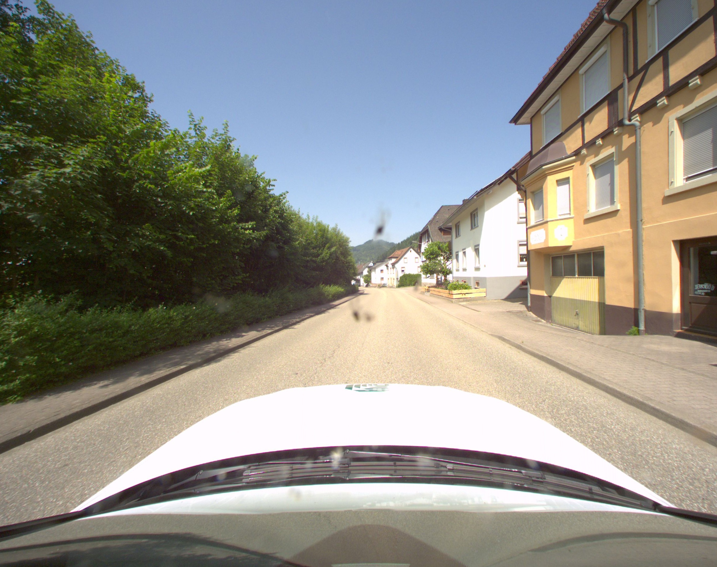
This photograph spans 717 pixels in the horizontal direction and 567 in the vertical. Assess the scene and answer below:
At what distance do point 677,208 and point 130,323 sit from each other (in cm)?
1249

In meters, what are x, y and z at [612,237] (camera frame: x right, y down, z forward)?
(7.38, -1.29, 7.96)

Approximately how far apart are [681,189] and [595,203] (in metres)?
2.81

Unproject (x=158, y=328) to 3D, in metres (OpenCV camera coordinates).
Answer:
(-4.95, 1.11, 6.48)

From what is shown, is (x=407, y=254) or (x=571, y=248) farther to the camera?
(x=407, y=254)

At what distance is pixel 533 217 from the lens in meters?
11.4

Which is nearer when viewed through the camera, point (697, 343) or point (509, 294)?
point (697, 343)

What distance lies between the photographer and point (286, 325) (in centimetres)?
1107

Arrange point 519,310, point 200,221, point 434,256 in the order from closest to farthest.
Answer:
point 200,221 → point 519,310 → point 434,256

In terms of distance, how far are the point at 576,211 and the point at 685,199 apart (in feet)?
11.5

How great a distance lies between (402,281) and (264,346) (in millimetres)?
67460

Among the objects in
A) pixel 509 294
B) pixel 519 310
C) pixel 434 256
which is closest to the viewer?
pixel 519 310

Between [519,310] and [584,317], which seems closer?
[584,317]

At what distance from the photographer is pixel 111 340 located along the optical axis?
529 cm

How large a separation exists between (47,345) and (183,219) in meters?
5.09

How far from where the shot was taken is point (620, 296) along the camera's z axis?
307 inches

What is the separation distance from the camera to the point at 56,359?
4.44 metres

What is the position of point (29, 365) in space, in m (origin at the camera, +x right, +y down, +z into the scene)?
(-5.08, 1.25, 4.08)

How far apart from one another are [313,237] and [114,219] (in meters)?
24.1

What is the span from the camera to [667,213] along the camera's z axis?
6448 millimetres

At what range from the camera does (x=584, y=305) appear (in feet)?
31.6

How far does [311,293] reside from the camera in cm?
1843

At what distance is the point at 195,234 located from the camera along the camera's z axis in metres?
8.99
